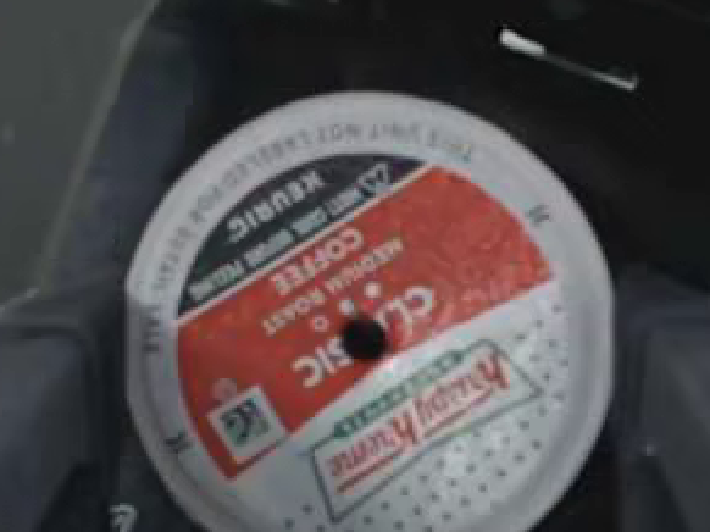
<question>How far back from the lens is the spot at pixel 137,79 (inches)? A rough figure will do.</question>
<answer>approximately 8 in</answer>
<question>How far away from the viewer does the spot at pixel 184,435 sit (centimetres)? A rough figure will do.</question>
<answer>approximately 12 cm</answer>
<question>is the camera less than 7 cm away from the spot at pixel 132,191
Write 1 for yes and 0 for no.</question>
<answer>0</answer>
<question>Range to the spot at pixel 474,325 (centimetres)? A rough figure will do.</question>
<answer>approximately 12 cm</answer>
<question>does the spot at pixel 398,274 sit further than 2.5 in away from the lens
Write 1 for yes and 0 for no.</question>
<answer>1</answer>
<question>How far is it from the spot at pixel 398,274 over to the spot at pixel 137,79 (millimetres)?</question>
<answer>approximately 77 mm</answer>
